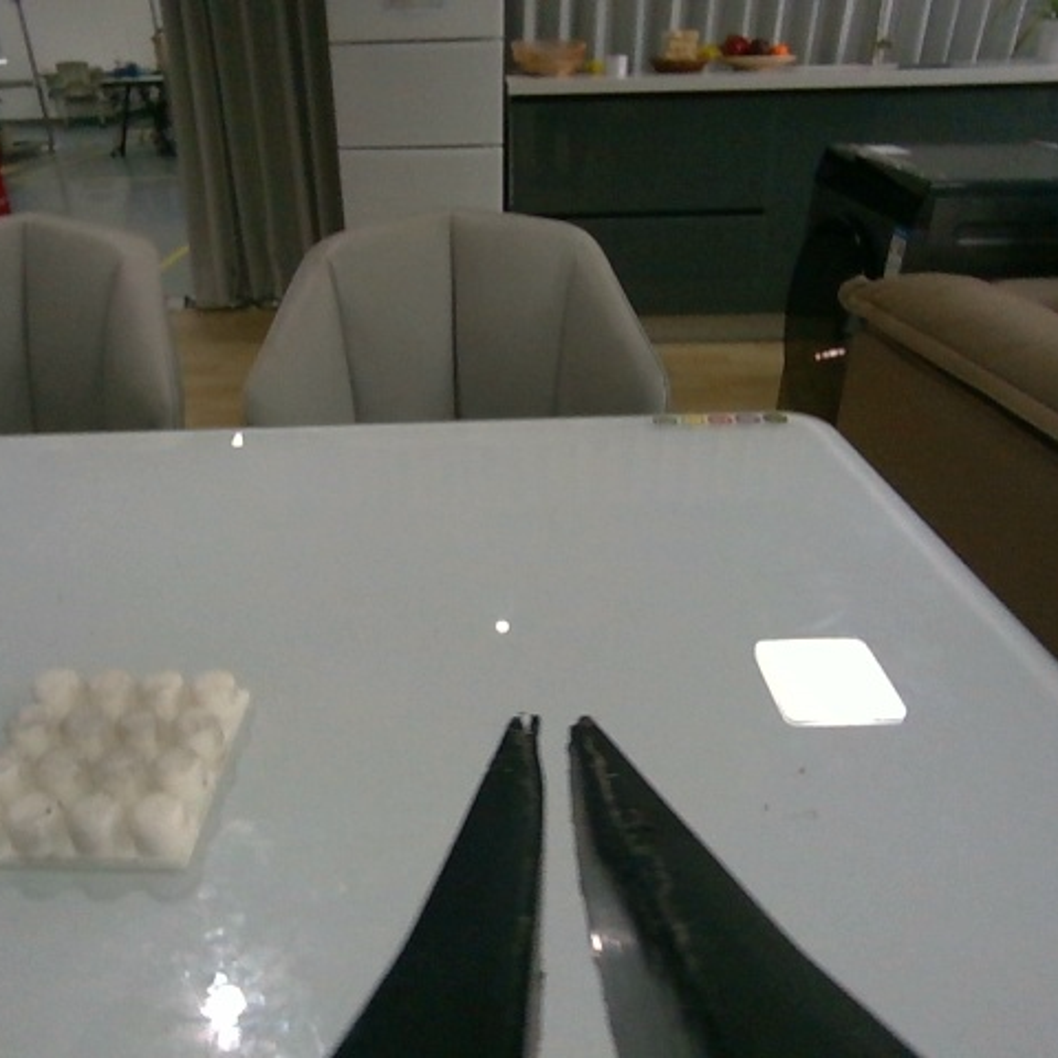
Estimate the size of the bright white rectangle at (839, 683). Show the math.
Physical span ≈ 7.7 cm
Opposite edges: (768, 683), (891, 683)
Apparent span = 891 - 768 = 123 px
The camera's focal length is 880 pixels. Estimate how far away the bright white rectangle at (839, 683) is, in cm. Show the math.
Distance = focal length · physical span / apparent span = 880 · 7.7 / 123 = 55.1 cm
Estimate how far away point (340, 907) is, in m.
0.42
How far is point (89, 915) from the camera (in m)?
0.41
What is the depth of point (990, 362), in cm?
112.8
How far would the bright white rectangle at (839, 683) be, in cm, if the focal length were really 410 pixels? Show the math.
Distance = focal length · physical span / apparent span = 410 · 7.7 / 123 = 25.7 cm
